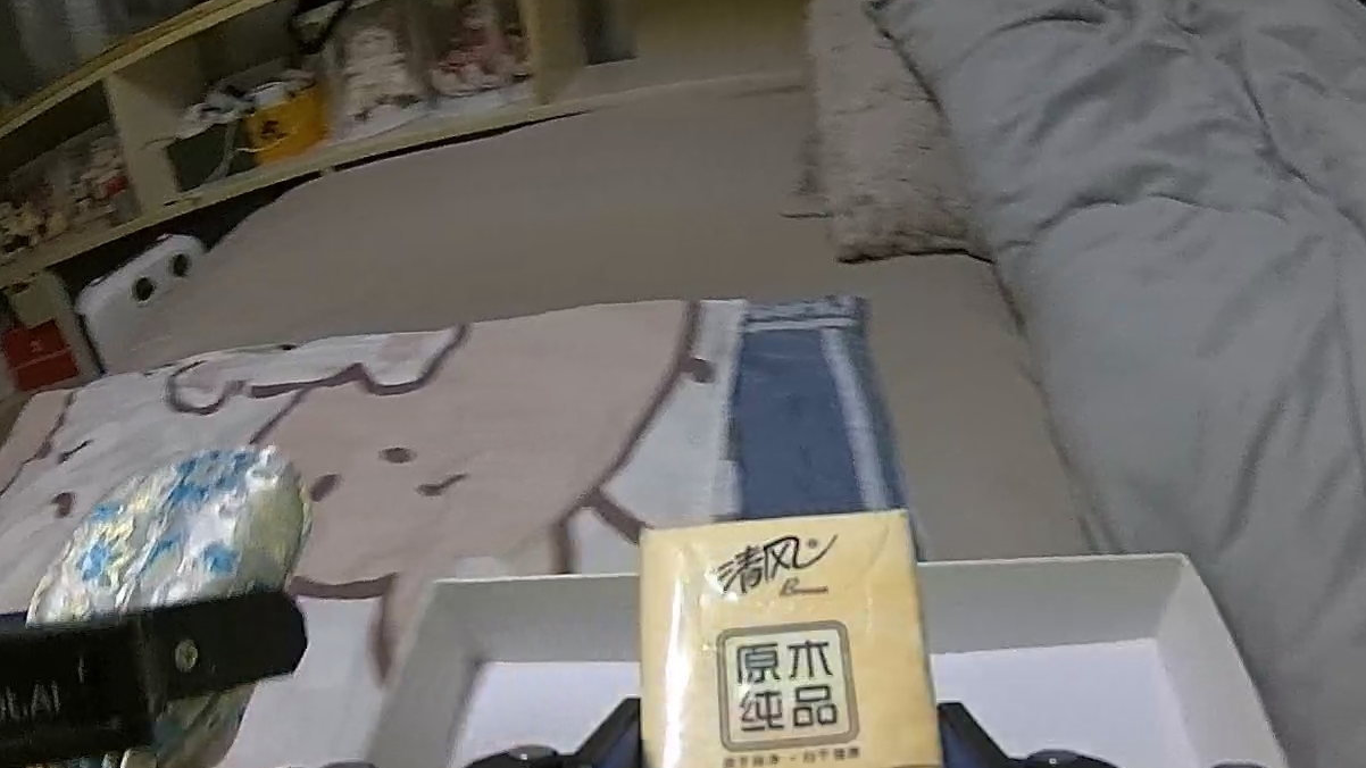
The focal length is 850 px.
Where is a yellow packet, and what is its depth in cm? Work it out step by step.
Pixel: (791, 728)
Opposite edges: (641, 726), (933, 706)
Apparent size = sqrt((933 - 641)^2 + (726 - 706)^2) = 293 px
True size ≈ 4.6 cm
Depth = focal length * true size / apparent size = 850 * 4.6 / 293 = 13.3 cm
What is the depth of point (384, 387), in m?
0.541
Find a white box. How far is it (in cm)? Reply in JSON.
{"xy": [1107, 657], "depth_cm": 35.0}
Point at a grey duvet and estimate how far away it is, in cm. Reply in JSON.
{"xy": [1290, 180], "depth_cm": 42.3}
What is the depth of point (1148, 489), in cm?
36.6
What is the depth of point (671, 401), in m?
0.482
